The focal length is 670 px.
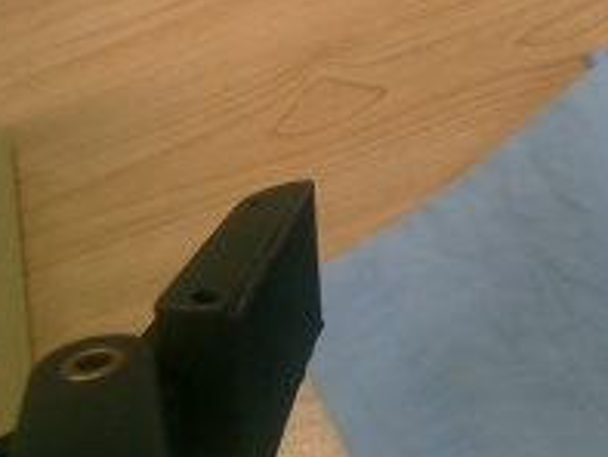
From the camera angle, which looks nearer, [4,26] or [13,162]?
[13,162]

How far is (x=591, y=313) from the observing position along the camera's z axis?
0.126 metres

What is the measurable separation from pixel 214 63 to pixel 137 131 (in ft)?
0.093

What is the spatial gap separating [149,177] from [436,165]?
7.6cm

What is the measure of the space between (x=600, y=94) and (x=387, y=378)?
8.3 centimetres

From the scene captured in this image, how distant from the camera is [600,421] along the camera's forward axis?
0.114 metres

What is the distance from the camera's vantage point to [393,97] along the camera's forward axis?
0.570ft

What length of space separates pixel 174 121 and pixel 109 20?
0.157 ft

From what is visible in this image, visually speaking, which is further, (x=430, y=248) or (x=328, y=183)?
(x=328, y=183)

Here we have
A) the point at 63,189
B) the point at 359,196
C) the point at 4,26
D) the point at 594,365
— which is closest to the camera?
the point at 594,365

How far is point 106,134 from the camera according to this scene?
0.198 meters

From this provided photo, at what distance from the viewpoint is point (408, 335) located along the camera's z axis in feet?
0.457

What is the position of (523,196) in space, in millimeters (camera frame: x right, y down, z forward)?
(50, -7, 146)

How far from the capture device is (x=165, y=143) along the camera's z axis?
0.190 m

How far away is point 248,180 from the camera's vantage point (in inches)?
6.99

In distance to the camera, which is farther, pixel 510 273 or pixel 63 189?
pixel 63 189

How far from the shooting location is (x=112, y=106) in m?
0.201

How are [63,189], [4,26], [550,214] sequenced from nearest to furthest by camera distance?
1. [550,214]
2. [63,189]
3. [4,26]

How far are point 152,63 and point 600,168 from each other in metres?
0.130

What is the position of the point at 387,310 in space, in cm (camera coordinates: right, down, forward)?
(1.8, 1.8, 14.5)

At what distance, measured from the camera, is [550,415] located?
0.390 feet

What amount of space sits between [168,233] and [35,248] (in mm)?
36

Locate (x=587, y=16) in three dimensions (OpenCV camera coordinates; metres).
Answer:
(0.075, -0.056, 0.165)
